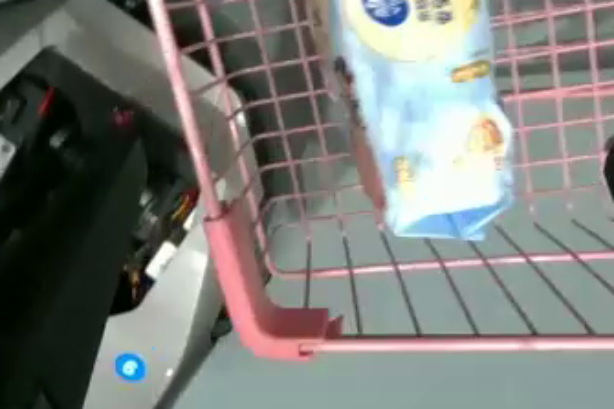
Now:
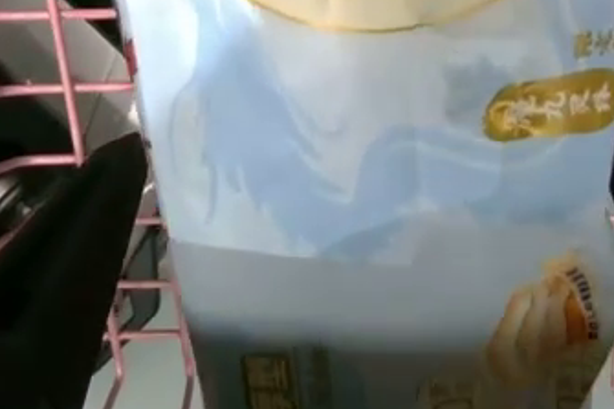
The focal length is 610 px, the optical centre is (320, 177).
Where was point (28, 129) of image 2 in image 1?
[163, 148]
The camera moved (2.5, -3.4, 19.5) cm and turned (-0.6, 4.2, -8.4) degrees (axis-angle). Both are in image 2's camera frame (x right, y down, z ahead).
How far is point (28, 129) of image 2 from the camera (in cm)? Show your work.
Match in image 1: (163, 148)
Lens distortion: small
Corrected for the turn = (163, 148) rotated by (0.6, -4.2, 8.4) degrees = (121, 114)
Disparity in x = 121 - 28 = 93 px
Pixels from centre = 121 - 320 = -199 px
Depth = (focal length * move right - pixels from centre * move ahead) / disparity = (610 * 2.5 - (-199) * 19.5) / 93 = (1525 - (-3880.5)) / 93 = 5405.5 / 93 = 58.1 cm
